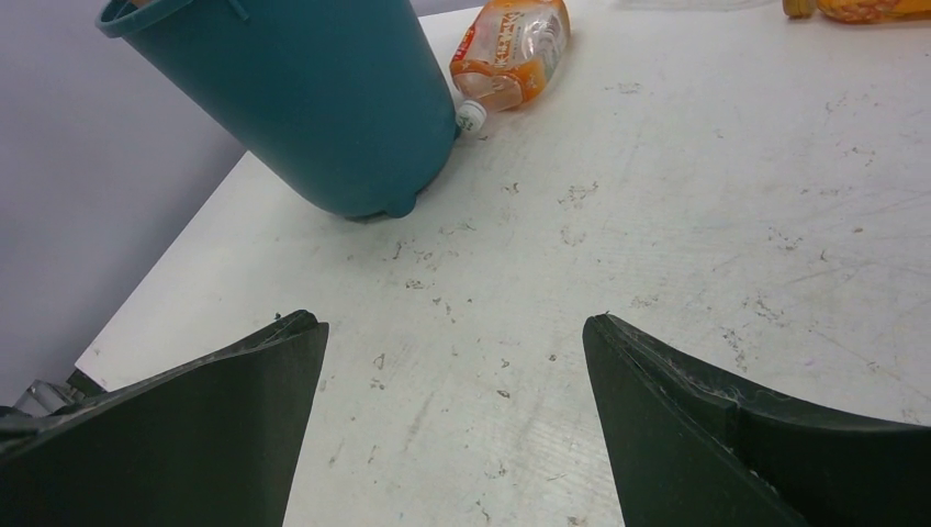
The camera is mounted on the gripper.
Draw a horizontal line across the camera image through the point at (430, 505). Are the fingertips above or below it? above
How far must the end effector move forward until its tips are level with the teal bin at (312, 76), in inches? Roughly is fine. roughly 11 in
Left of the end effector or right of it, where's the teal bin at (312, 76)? left
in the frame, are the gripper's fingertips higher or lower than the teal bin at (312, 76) lower
